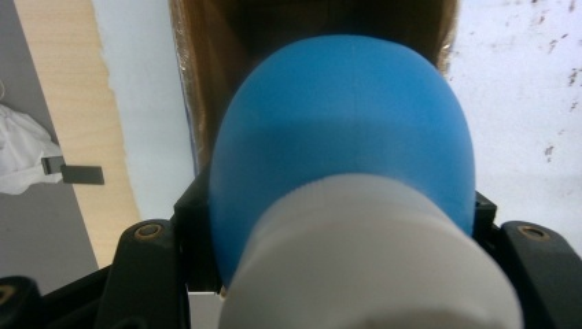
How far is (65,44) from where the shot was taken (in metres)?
0.275

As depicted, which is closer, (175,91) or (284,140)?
(284,140)

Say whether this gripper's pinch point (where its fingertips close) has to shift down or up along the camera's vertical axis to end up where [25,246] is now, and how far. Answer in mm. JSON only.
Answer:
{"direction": "down", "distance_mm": 296}

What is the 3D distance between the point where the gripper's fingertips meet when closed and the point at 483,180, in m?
0.260

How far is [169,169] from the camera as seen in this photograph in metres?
0.303

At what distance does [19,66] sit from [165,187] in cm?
97.1

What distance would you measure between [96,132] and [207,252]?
27.6 cm

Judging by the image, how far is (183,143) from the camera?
11.63 inches

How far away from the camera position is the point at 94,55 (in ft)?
0.908

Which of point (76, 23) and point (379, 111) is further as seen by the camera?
point (76, 23)

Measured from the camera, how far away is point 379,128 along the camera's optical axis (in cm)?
8.0

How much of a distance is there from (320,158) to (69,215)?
4.203ft

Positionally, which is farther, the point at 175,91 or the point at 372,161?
the point at 175,91

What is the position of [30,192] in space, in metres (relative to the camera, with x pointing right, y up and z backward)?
(-0.911, -0.097, -1.033)

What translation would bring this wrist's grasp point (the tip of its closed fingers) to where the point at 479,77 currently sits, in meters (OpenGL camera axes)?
(0.159, 0.086, -0.152)

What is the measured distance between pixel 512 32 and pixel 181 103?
0.984 ft

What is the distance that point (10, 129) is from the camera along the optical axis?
0.930 meters

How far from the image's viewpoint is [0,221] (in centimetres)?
107.4

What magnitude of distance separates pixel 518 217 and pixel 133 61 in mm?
413

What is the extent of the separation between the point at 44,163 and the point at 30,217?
993mm

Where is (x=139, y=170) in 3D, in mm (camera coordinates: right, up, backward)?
(-157, -6, -306)

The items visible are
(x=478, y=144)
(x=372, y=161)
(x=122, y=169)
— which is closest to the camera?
(x=372, y=161)

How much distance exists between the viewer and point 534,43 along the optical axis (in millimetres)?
255

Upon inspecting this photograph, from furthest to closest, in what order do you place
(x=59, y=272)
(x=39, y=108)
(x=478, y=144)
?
1. (x=59, y=272)
2. (x=39, y=108)
3. (x=478, y=144)

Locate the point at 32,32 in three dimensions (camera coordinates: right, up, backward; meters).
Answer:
(-0.239, 0.123, -0.274)

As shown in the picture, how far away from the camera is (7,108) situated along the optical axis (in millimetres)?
938

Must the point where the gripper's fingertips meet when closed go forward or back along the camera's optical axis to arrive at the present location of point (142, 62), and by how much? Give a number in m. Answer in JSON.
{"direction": "forward", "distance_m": 0.158}
